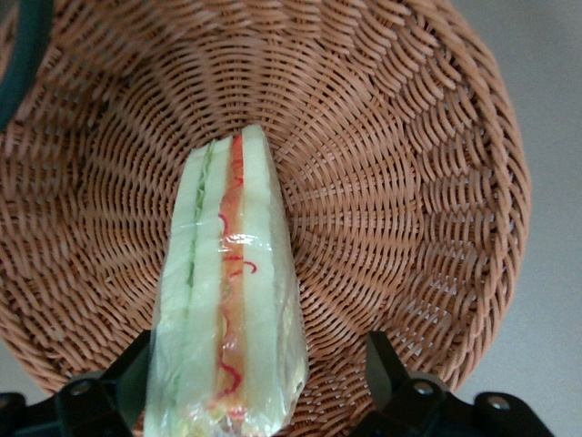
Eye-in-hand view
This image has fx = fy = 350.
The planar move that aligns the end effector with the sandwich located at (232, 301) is 1.2 centimetres to the left and 2.6 centimetres up.
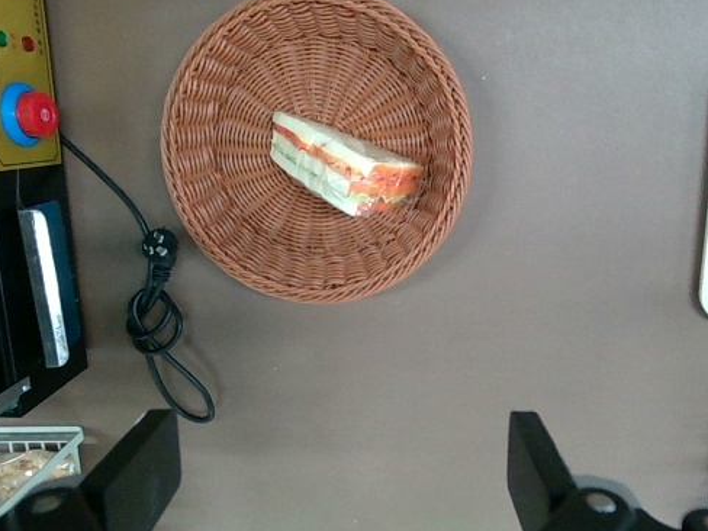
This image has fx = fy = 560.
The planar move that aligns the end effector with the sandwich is 2.2 centimetres to the left and 6.3 centimetres up.
